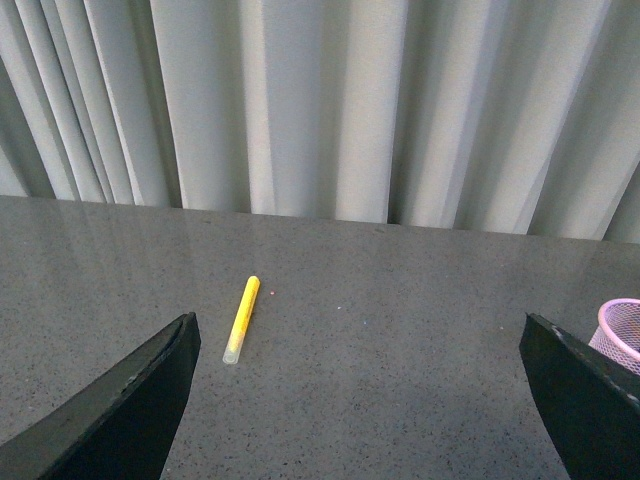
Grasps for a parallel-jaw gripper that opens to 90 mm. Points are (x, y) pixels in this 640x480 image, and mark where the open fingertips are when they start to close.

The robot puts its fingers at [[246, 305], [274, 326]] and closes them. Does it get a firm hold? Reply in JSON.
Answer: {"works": false, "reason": "finger_hits_object"}

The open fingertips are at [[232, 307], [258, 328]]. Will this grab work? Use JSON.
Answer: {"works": true}

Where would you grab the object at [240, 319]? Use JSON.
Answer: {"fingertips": [[229, 316], [259, 318]]}

